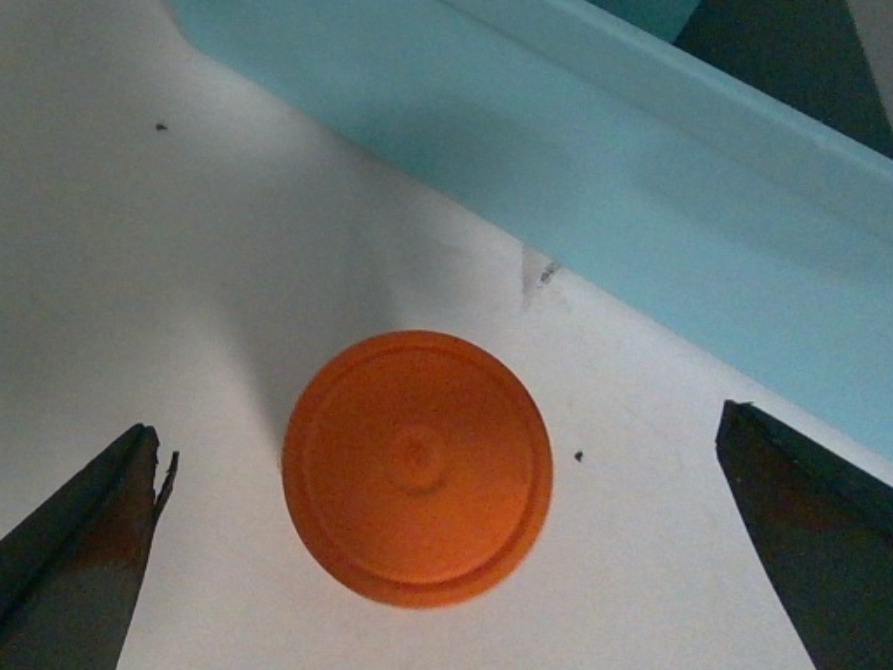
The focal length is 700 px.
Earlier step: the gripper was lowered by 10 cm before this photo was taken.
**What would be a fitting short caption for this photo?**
Orange round object between gripper fingers

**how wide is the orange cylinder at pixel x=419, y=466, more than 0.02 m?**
Yes

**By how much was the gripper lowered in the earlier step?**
10 cm

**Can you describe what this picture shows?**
A round orange object sits on a white surface between two dark gripper fingers, with a light blue tray-like object beside it.

